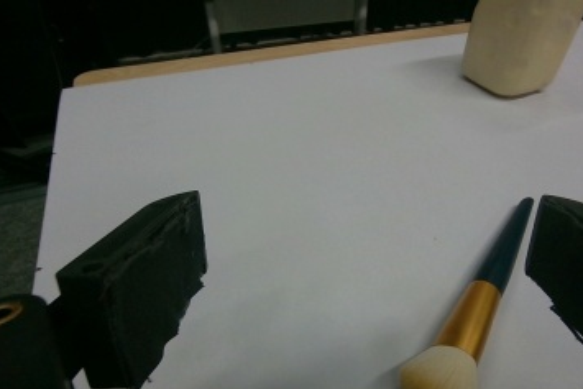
(1) If the image were mirrored left to right before planning, on which side, left or right, would the gold ferrule at x=465, y=332 appear?
Solution: Left.
(2) Suppose you trimmed away the left half of the picture. Would most of the gold ferrule at x=465, y=332 remain?
Solution: Yes.
(3) Is a leftward sweep from the image centre the one that risks meeting the makeup brush at x=439, y=373?
Solution: No.
